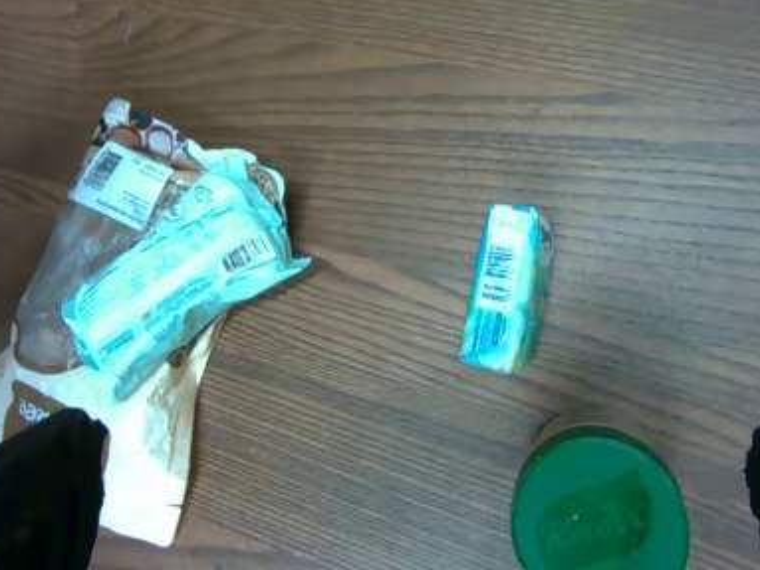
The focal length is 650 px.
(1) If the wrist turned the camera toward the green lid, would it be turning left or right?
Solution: Right.
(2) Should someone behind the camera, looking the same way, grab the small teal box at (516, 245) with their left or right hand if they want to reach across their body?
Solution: Left.
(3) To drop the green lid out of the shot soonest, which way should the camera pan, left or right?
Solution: Left.
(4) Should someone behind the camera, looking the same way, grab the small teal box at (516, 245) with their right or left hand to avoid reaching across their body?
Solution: Right.
